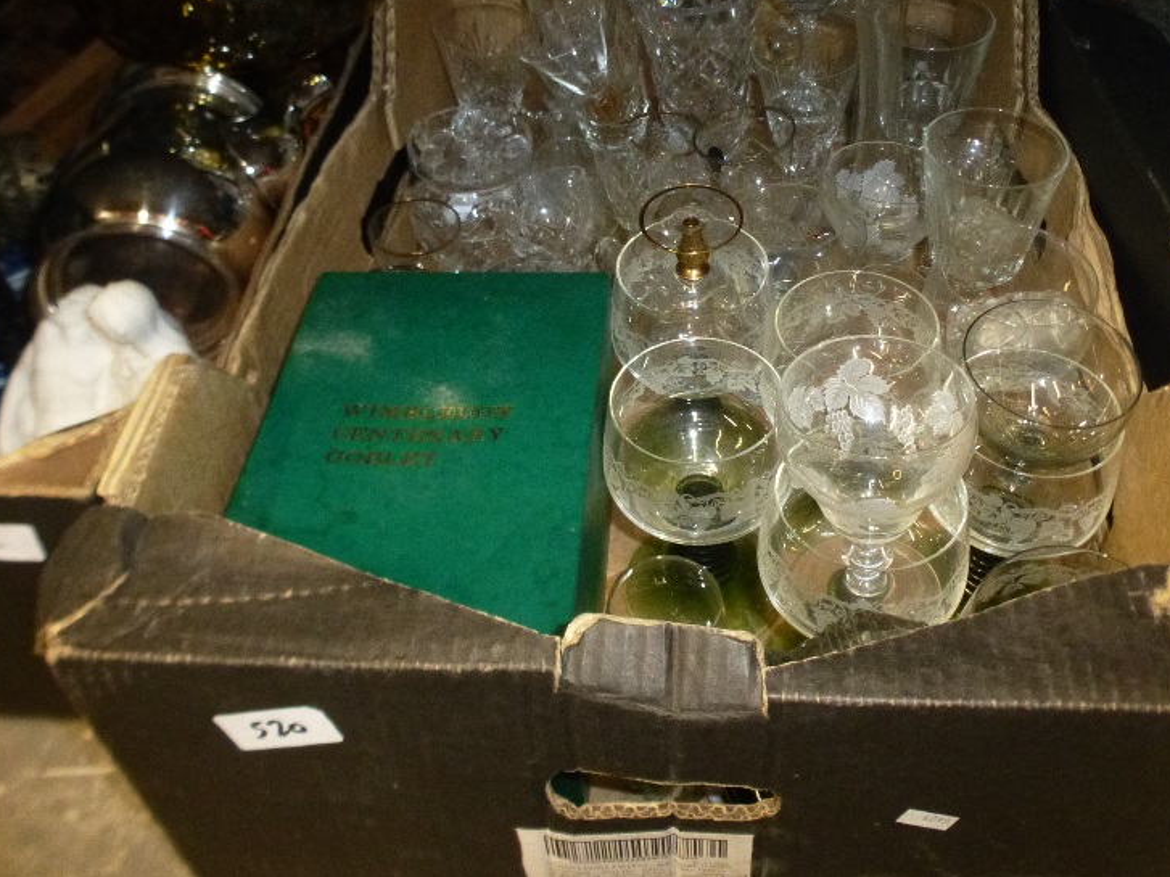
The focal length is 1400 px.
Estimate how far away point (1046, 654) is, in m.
0.51
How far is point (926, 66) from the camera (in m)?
0.85
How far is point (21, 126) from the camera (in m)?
1.03
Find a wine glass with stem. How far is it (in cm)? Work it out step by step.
Pixel: (876, 441)
Edge pixels: (869, 602), (882, 335)
Apparent size = sqrt((882 - 869)^2 + (602 - 335)^2) = 267 px
Physical size ≈ 11.8 cm
Distance = focal length * physical size / apparent size = 1400 * 11.8 / 267 = 61.9 cm
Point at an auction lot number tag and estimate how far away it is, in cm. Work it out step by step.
Pixel: (279, 728)
Edge pixels: (218, 728), (338, 731)
Apparent size = sqrt((338 - 218)^2 + (731 - 728)^2) = 120 px
Physical size ≈ 4.7 cm
Distance = focal length * physical size / apparent size = 1400 * 4.7 / 120 = 54.8 cm
